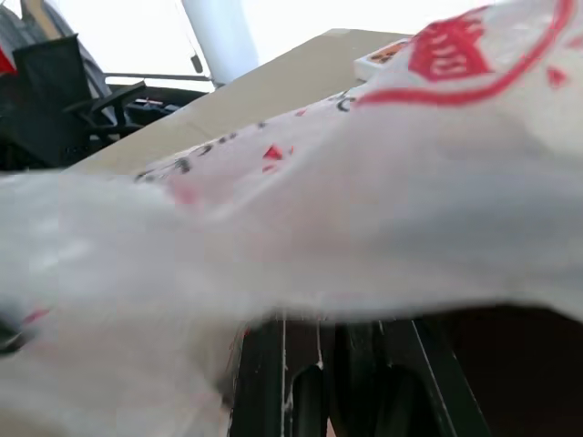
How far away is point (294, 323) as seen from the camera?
6.3 cm

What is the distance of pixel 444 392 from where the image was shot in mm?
55

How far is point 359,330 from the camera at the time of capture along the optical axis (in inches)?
2.49

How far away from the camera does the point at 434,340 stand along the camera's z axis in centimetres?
6.1

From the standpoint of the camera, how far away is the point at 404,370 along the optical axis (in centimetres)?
5.7

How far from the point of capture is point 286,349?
5.9cm
